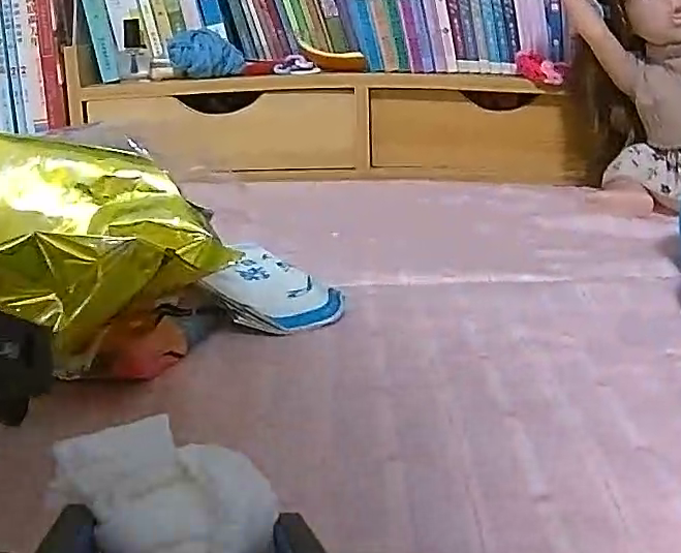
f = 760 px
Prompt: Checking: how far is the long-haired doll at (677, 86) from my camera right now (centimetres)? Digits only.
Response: 55.0

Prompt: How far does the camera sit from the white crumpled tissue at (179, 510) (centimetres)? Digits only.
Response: 11.8

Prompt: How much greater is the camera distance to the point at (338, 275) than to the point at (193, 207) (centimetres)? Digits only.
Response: 9.7

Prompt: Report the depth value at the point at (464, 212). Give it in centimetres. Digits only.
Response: 53.7

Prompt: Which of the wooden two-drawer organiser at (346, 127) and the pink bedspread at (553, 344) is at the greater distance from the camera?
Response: wooden two-drawer organiser

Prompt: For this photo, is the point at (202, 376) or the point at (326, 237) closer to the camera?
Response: point at (202, 376)

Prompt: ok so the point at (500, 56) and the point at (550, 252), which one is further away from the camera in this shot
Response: point at (500, 56)

